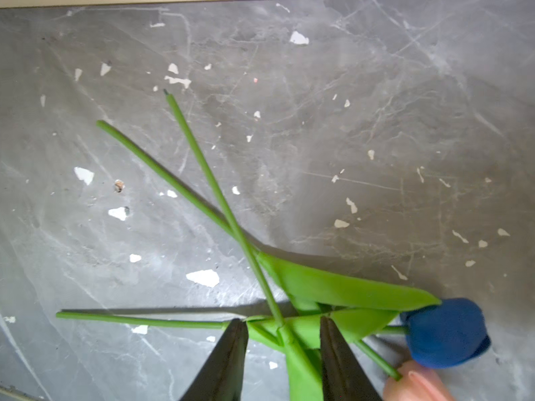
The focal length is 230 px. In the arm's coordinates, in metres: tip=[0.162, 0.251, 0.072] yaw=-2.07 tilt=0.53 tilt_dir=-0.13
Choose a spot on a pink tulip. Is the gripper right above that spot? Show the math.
Pink tulip: at (414, 385)
Going straight down, the gripper lands at: (296, 286)
Gap right in the image ≈ 0.070 m
Gap up in the image ≈ -0.049 m
Image right, in the arm's axes = (cos(yaw), sin(yaw)) = (cos(-2.07), sin(-2.07)) = (-0.479, -0.878)
Image up, in the arm's axes = (-sin(yaw), cos(yaw)) = (0.878, -0.479)
Move = gap right × image right + gap up × image up = 0.070 × (-0.479, -0.878) + (-0.049) × (0.878, -0.479) = (-0.077, -0.038) m
Goal = tip + move = (0.162, 0.251) + (-0.077, -0.038) = (0.085, 0.213) m
Distance to move = √((-0.077)² + (-0.038)²) = 0.086 m
Lined up (within 0.02 m)? 0.086 ≥ 0.02, so no
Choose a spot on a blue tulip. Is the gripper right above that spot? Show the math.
Blue tulip: at (446, 333)
Going straight down, the gripper lands at: (296, 286)
Gap right in the image ≈ 0.081 m
Gap up in the image ≈ -0.013 m
Image right, in the arm's axes = (cos(yaw), sin(yaw)) = (cos(-2.07), sin(-2.07)) = (-0.479, -0.878)
Image up, in the arm's axes = (-sin(yaw), cos(yaw)) = (0.878, -0.479)
Move = gap right × image right + gap up × image up = 0.081 × (-0.479, -0.878) + (-0.013) × (0.878, -0.479) = (-0.050, -0.065) m
Goal = tip + move = (0.162, 0.251) + (-0.050, -0.065) = (0.112, 0.186) m
Distance to move = √((-0.050)² + (-0.065)²) = 0.082 m
Lined up (within 0.02 m)? 0.082 ≥ 0.02, so no
